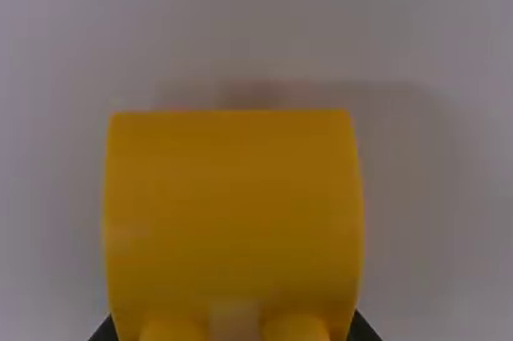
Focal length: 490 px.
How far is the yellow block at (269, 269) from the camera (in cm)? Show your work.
Physical span ≈ 3.4 cm
Opposite edges: (107, 271), (361, 268)
Span in pixels = √((361 − 107)² + (271 − 268)²) = 254 px
Depth = focal length × physical span / span in pixels = 490 × 3.4 / 254 = 6.6 cm
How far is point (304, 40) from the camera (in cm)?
7.4
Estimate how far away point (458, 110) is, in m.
0.079
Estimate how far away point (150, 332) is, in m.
0.065
